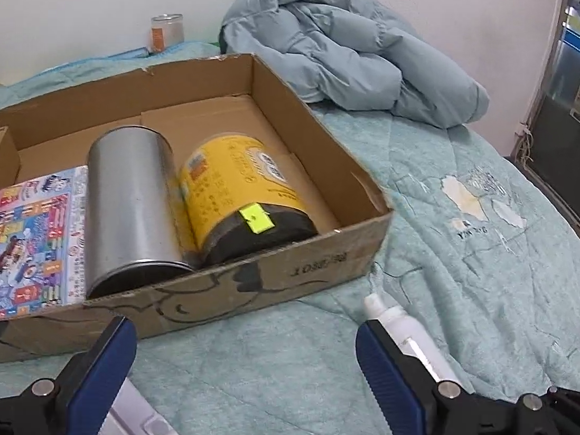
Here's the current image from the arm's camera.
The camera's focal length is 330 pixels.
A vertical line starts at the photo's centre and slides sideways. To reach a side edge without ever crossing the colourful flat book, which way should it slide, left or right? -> right
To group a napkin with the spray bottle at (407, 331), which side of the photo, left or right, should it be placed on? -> right
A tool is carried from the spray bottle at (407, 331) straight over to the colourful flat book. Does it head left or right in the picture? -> left
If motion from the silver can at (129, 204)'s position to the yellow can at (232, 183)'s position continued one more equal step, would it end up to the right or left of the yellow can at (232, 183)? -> right
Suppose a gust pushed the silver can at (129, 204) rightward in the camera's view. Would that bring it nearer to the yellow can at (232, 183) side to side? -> yes
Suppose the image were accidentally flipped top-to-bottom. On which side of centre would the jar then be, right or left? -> left
